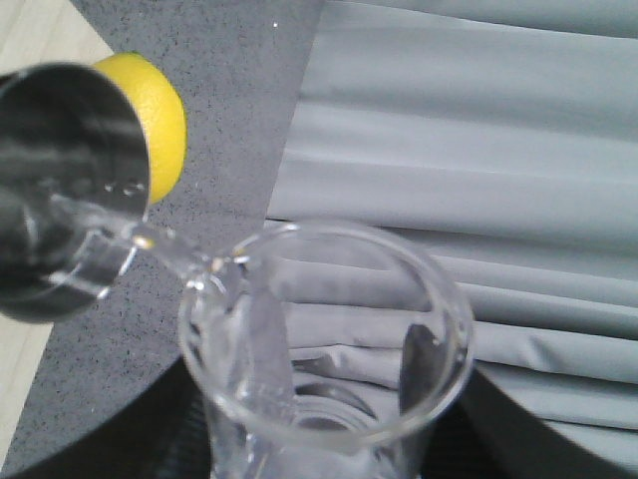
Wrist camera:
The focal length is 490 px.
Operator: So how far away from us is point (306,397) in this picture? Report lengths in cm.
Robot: The camera is 12.6 cm from point (306,397).
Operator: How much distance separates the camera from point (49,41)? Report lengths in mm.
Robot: Looks like 256 mm.
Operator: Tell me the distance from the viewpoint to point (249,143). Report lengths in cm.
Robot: About 57.3 cm from the camera.
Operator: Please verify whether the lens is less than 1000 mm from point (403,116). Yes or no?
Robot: yes
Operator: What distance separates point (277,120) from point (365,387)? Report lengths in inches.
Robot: Around 22.0 in, point to point.
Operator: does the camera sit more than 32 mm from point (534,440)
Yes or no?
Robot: yes
